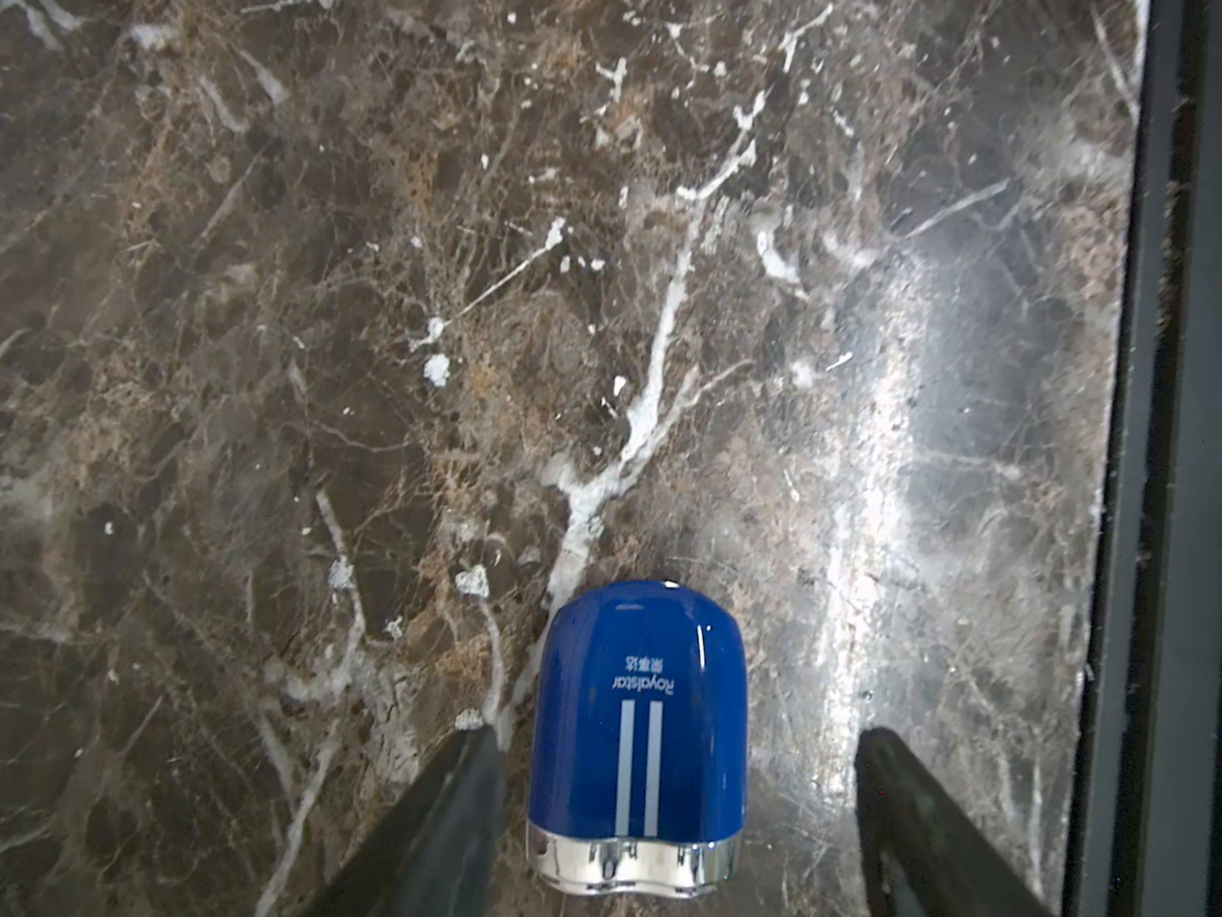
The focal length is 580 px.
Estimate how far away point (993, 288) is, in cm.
19.6
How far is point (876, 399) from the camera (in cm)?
18.9
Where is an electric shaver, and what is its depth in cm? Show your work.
Location: (640, 736)
Edge pixels: (534, 735), (745, 742)
Apparent span = sqrt((745 - 534)^2 + (742 - 735)^2) = 211 px
Real span: about 5.4 cm
Distance = focal length * real span / apparent span = 580 * 5.4 / 211 = 14.8 cm
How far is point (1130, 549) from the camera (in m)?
0.18
